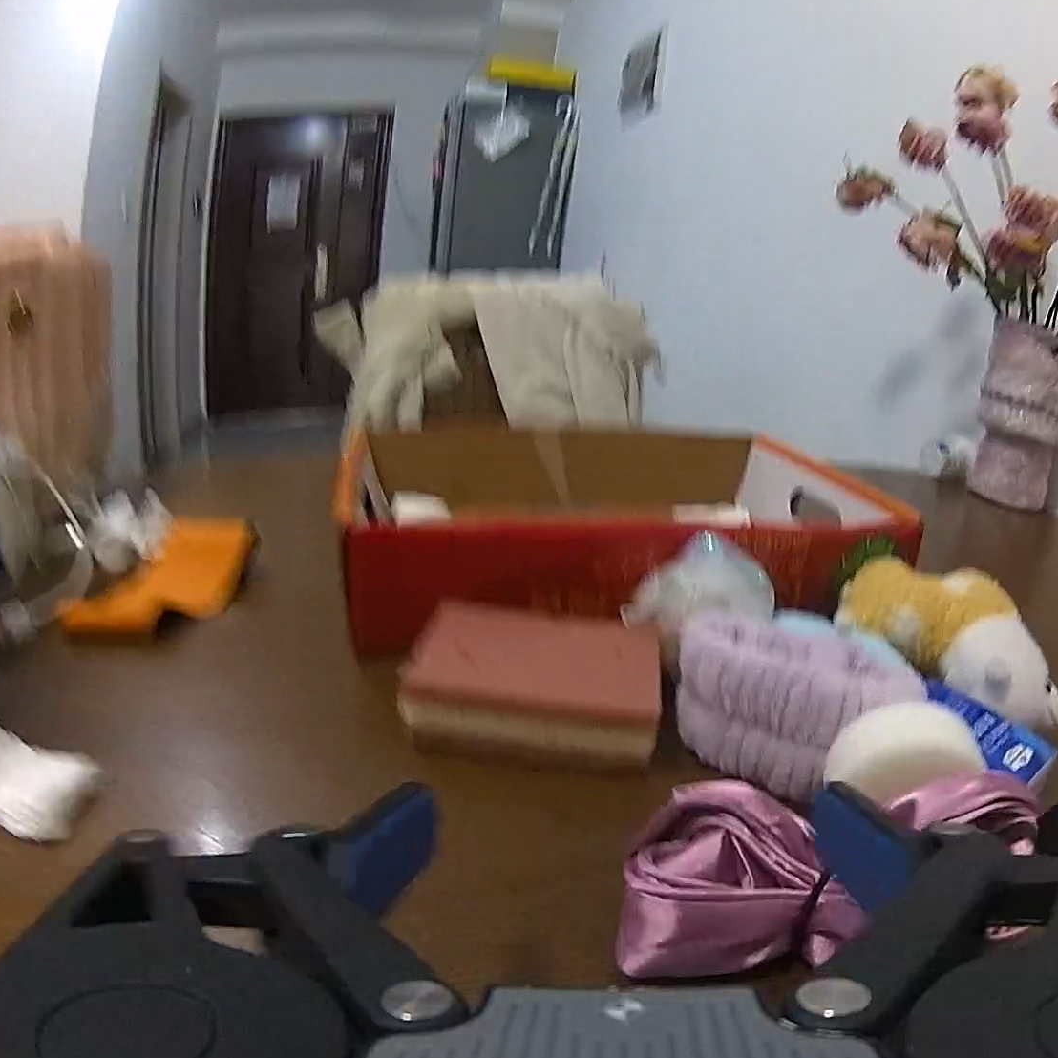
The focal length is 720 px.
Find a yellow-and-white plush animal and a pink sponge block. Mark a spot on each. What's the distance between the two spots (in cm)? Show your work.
Yellow-and-white plush animal: at (964, 630), depth ≈ 33.4 cm
Pink sponge block: at (535, 682), depth ≈ 26.8 cm
Difference across the image ≈ 20.6 cm
Depth difference = 33.4 - 26.8 = 6.6 cm
Total distance = √(difference across the image² + depth difference²) = √(20.6² + 6.6²) = 21.6 cm
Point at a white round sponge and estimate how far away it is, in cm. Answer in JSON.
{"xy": [902, 738], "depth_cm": 21.7}
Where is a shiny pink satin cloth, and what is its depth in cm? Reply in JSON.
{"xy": [716, 886], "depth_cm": 18.2}
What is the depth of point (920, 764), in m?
0.213
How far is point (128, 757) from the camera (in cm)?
23.3
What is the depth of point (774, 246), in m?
1.391
